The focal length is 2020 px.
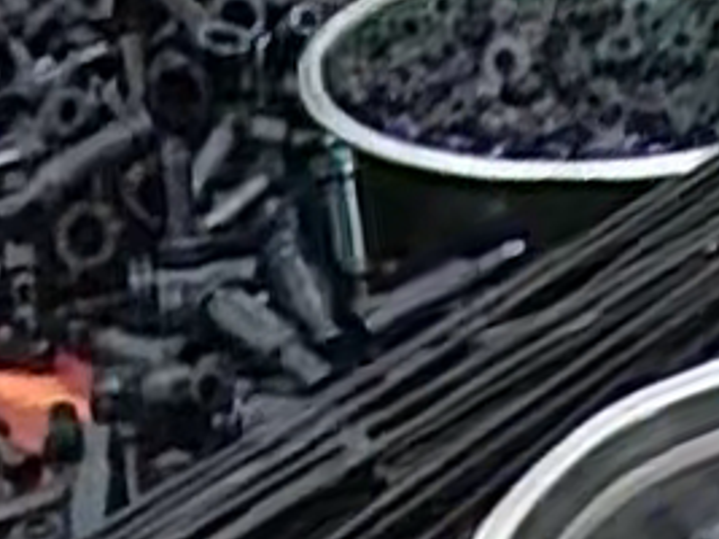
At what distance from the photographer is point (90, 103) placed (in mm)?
772

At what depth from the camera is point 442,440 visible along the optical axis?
1.871 feet

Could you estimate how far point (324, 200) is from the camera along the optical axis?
72.0cm

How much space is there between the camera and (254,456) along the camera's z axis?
1.878 ft

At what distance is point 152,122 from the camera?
77.2 centimetres

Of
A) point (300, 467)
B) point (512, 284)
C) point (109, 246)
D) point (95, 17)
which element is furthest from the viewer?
point (95, 17)

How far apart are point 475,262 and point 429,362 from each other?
0.098 meters

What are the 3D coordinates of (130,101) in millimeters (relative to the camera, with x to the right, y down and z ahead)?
(-86, -63, 774)

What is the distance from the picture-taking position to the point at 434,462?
0.566 m

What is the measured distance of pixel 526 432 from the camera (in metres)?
0.564

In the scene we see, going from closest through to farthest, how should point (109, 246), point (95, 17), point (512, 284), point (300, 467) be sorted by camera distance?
1. point (300, 467)
2. point (512, 284)
3. point (109, 246)
4. point (95, 17)

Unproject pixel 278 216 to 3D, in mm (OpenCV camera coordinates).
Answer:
(-29, -19, 730)

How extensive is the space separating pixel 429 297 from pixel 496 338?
0.222 feet

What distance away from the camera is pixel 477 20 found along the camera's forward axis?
80.0 centimetres

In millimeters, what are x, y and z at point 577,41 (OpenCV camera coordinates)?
(85, -89, 789)

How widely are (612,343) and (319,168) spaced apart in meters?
0.166

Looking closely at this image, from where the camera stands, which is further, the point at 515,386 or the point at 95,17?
the point at 95,17

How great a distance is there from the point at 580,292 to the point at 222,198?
179mm

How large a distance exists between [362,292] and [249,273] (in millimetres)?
51

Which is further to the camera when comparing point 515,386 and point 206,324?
point 206,324

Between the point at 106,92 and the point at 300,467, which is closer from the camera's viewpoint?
the point at 300,467

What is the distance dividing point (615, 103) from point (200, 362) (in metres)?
0.186

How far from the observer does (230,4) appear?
33.77 inches
